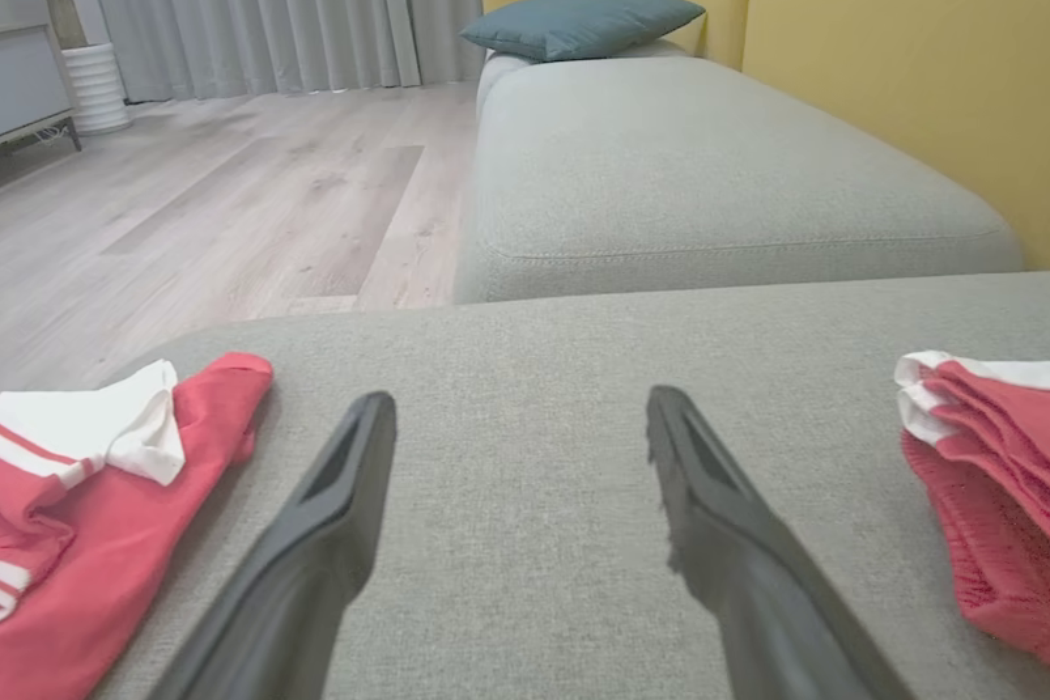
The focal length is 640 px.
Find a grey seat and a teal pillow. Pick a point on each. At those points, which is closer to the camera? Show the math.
Grey seat: at (700, 170), depth ~ 69.1 cm
Teal pillow: at (581, 22), depth ~ 155.8 cm
Compare the depths: 69.1 < 155.8
Closer to the camera: grey seat
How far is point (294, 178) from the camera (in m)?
2.072
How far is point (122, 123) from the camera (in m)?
2.940
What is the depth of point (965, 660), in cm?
19.6
